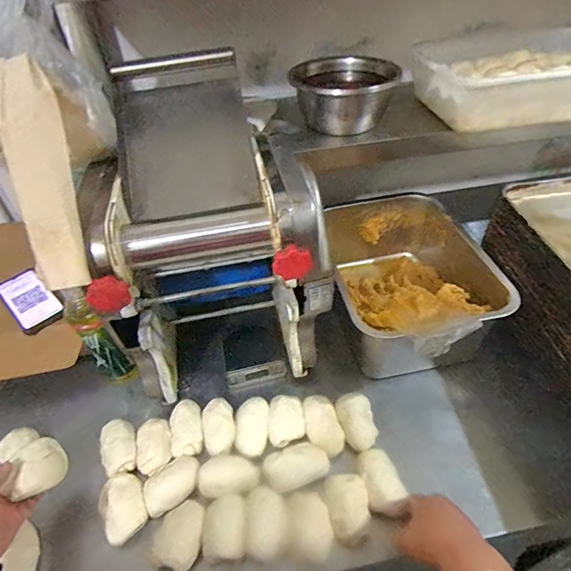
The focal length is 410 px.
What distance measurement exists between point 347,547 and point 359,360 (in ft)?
0.92

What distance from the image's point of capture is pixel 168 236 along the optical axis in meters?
0.50

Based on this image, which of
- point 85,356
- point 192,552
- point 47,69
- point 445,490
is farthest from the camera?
point 85,356

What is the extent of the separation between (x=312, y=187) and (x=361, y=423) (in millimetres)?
355

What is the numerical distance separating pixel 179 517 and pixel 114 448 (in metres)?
0.15

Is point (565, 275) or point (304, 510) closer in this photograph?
point (304, 510)

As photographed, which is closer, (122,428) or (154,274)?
(154,274)

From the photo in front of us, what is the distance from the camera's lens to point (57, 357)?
2.447 ft

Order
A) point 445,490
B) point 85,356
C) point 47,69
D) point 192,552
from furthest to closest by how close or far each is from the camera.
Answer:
point 85,356 > point 445,490 > point 192,552 > point 47,69

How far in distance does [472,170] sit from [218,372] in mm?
899

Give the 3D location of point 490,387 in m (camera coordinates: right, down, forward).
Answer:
(0.352, 0.176, 0.701)

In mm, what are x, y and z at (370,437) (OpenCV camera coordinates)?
(127, 226, 609)

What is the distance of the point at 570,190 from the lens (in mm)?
741

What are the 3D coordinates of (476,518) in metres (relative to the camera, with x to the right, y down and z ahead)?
(0.262, 0.321, 0.563)

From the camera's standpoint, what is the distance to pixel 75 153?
21.17 inches

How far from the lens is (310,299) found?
0.56 metres

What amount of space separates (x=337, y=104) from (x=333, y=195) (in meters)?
0.16

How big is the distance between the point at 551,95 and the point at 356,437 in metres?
0.62

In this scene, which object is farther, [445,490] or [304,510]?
[445,490]

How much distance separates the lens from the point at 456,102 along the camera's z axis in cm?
66.8

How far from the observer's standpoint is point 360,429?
612mm

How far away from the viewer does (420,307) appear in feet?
2.11

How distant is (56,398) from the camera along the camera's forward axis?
69.2 cm
